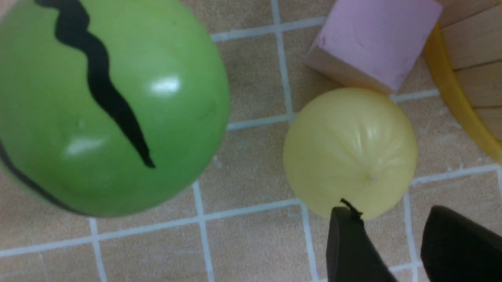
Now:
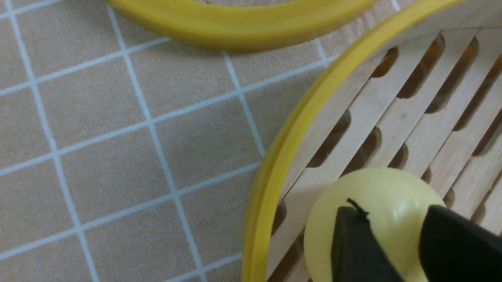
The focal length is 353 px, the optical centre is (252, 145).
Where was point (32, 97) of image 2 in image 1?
out of view
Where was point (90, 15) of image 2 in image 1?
out of view
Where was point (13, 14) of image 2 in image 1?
out of view
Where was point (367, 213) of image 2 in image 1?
on the gripper
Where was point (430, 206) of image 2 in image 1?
on the gripper
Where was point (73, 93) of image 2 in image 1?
out of view
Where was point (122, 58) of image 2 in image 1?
out of view
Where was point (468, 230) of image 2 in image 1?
on the gripper
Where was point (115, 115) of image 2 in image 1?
out of view
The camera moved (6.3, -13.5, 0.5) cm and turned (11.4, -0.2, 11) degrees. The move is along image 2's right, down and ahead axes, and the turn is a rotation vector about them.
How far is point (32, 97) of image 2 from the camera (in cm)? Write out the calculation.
Match in image 1: out of view, so can't triangulate
Depth ≈ 17.4 cm
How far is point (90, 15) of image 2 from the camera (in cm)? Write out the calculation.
Match in image 1: out of view, so can't triangulate
Depth ≈ 18.0 cm
